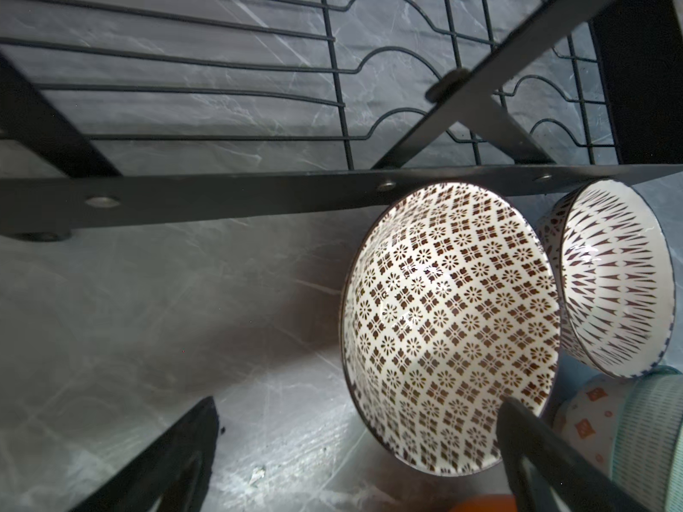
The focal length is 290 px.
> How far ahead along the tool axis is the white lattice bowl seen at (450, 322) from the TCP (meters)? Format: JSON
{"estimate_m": 0.067}
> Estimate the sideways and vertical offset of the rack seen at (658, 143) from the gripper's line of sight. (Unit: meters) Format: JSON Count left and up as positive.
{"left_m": -0.239, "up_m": 0.057}
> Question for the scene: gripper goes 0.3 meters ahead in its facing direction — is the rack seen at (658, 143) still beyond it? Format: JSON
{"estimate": false}
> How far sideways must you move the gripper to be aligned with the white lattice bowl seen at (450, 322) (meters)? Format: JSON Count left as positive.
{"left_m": -0.054}
